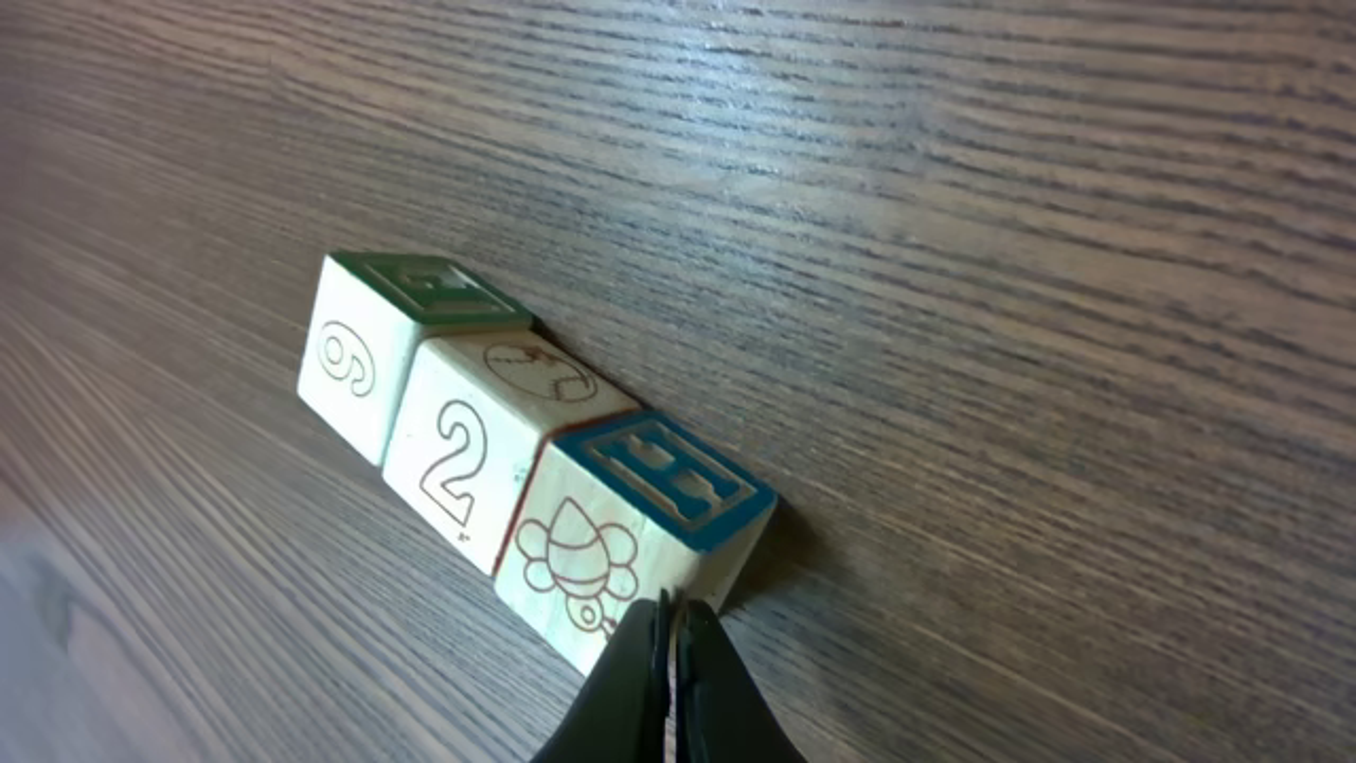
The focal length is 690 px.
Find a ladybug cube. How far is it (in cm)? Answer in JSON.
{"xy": [643, 518], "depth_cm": 9.5}
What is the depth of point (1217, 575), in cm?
8.7
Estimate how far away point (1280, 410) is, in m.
0.081
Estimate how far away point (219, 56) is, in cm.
18.8
